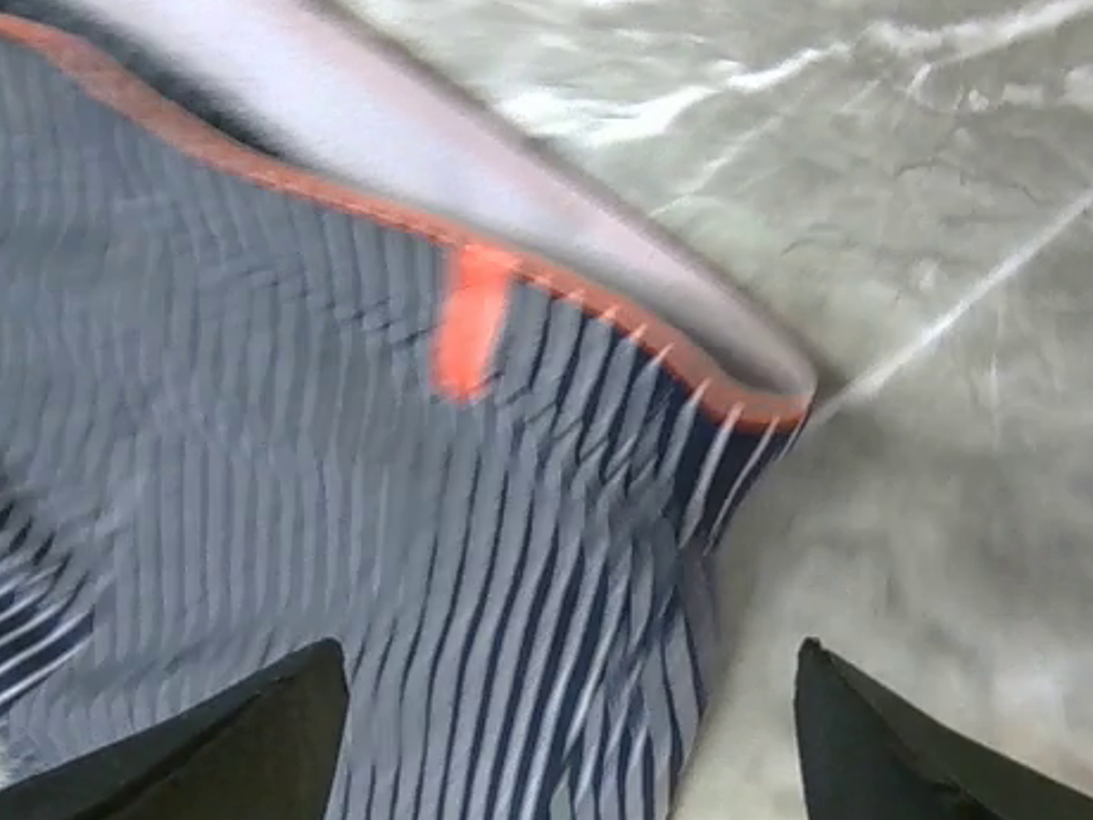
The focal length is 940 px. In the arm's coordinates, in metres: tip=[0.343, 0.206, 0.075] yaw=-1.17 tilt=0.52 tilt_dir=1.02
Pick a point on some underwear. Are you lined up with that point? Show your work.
Underwear: pixel (298, 462)
Going straight down, the gripper lands at: (649, 543)
Gap right in the image ~ -0.085 m
Gap up in the image ~ 0.007 m
Image right, in the arm's axes = (cos(yaw), sin(yaw)) = (cos(-1.17), sin(-1.17)) = (0.390, -0.921)
Image up, in the arm's axes = (-sin(yaw), cos(yaw)) = (0.921, 0.390)
Move = gap right * image right + gap up * image up = -0.085 * (0.390, -0.921) + 0.007 * (0.921, 0.390) = (-0.027, 0.081) m
New position = tip + move = (0.343, 0.206) + (-0.027, 0.081) = (0.316, 0.287) m
Distance to move = sqrt((-0.027)**2 + 0.081**2) = 0.085 m
Lined up (within 0.02 m)? 0.085 >= 0.02, so no
